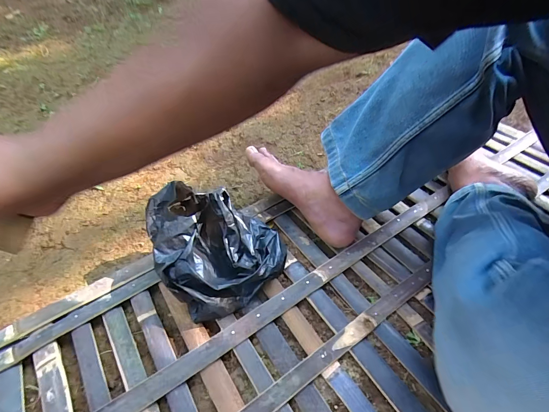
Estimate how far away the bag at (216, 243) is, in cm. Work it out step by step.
Edge pixels: (162, 187), (251, 300)
Actual span ≈ 21.7 cm
Span in pixels = √((251 − 162)² + (300 − 187)²) = 144 px
Focal length ≈ 310 px
Distance from the camera = focal length × actual span / span in pixels = 310 × 21.7 / 144 = 46.7 cm
